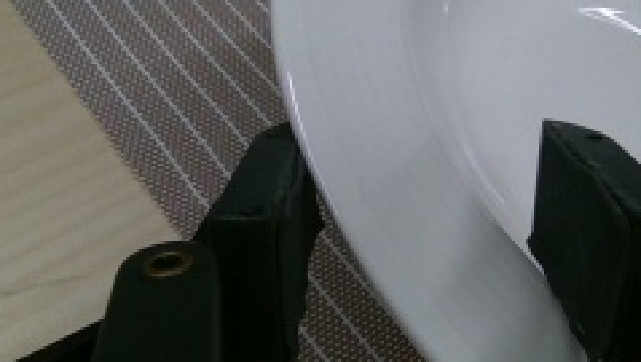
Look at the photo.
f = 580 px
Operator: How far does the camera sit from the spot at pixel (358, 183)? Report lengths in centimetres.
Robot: 8.8
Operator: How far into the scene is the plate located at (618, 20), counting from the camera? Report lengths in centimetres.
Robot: 17.3
